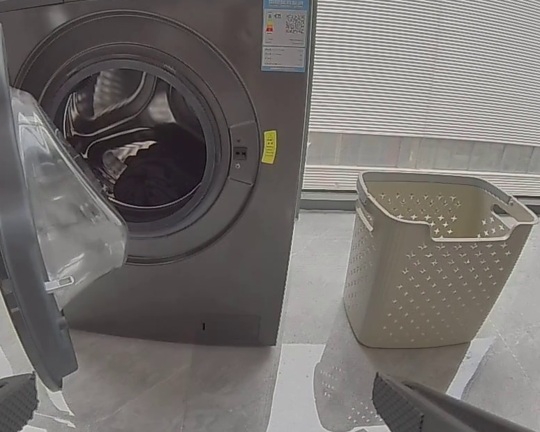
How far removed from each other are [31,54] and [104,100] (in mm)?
148

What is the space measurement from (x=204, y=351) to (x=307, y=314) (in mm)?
284

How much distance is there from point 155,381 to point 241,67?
626 millimetres

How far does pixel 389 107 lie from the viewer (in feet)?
4.313

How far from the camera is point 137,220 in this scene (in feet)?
2.131

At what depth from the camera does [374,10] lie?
1.123 m

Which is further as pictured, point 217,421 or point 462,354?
point 462,354

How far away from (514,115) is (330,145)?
0.823m

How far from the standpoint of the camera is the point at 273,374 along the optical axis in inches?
29.66

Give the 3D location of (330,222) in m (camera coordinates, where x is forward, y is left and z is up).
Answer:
(1.365, -0.225, -0.026)

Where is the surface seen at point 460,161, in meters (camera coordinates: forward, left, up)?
(1.476, -0.813, 0.219)

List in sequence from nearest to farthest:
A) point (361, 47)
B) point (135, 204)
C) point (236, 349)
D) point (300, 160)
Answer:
point (300, 160)
point (135, 204)
point (236, 349)
point (361, 47)

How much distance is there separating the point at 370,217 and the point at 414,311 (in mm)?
236

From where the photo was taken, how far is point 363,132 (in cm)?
135.6

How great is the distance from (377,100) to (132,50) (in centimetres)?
101.9

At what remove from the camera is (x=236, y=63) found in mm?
508

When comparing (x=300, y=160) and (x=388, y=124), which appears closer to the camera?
(x=300, y=160)

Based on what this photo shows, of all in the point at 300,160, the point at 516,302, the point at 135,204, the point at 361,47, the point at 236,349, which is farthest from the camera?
the point at 361,47

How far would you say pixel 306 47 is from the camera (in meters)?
0.506

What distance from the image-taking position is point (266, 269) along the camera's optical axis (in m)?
0.691

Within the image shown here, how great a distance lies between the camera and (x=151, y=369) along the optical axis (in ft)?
2.364

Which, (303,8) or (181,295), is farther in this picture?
(181,295)

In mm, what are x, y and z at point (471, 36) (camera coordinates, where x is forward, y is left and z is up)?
(1199, -772, 640)
